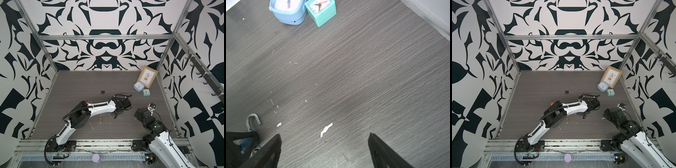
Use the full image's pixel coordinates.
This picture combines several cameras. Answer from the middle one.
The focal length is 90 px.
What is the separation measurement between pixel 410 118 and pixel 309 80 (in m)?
0.208

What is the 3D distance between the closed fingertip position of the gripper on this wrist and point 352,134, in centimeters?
10.7

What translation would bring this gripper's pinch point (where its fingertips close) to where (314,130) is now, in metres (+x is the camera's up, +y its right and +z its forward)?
(-0.041, -0.037, 0.099)

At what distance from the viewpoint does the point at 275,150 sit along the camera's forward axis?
7.4 cm

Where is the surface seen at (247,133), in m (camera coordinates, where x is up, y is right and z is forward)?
(-0.100, -0.195, 0.177)

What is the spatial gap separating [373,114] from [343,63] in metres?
0.115

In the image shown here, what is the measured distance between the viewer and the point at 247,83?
0.781 feet

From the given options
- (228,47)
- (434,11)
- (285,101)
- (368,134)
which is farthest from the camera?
(228,47)

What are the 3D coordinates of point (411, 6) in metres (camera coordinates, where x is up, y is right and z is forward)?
(0.161, 0.160, 0.234)

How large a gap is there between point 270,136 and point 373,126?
0.743 ft

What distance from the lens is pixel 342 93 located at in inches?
8.01

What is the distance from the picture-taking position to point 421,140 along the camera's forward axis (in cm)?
17.3

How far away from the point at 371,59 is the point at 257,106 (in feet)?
0.981

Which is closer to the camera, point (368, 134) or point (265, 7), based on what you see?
point (368, 134)

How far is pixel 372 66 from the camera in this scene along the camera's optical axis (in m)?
0.210

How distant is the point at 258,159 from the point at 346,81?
176 mm

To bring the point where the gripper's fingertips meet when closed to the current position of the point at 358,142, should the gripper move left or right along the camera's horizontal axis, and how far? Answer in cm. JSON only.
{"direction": "right", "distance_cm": 5.0}

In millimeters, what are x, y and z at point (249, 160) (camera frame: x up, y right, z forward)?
(-48, -60, 55)

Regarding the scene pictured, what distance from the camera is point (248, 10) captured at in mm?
309

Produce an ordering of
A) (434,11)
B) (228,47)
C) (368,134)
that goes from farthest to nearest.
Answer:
(228,47) > (434,11) > (368,134)

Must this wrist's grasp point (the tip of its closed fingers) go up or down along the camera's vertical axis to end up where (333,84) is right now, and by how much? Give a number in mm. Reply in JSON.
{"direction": "up", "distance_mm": 50}

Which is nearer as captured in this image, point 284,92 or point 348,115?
point 348,115

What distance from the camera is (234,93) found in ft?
0.776

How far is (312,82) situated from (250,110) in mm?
182

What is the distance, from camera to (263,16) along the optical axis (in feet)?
0.953

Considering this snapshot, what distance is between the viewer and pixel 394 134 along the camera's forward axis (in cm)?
17.8

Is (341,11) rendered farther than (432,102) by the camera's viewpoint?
Yes
